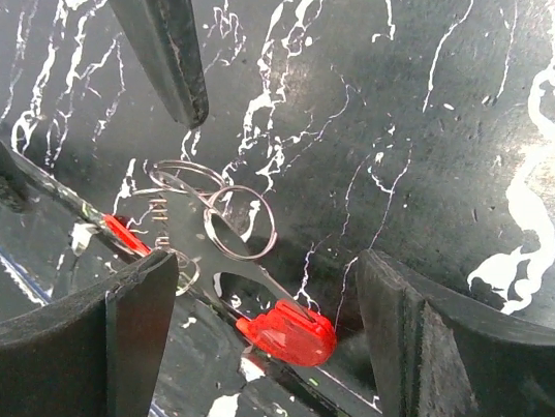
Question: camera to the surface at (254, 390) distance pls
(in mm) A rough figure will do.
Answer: It's about 213 millimetres away.

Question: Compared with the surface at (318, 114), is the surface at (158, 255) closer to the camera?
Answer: Yes

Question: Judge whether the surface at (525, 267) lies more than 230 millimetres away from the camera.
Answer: No

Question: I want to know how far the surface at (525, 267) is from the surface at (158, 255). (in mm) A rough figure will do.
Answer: I'd say 139 millimetres.

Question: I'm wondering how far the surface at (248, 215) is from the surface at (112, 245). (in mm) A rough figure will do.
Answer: 112 millimetres

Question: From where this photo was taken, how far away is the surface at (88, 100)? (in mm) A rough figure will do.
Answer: It's about 289 millimetres away.

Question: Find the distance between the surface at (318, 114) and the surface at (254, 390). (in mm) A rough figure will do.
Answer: Looks like 147 millimetres.

